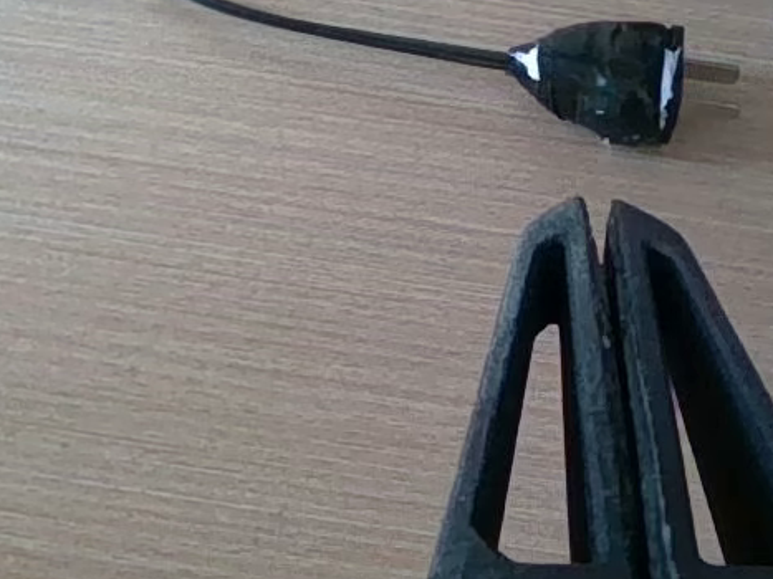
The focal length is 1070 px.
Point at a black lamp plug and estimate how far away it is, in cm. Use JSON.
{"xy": [604, 68], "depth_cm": 25.2}
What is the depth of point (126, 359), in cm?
23.0
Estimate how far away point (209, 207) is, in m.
0.25
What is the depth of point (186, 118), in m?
0.26
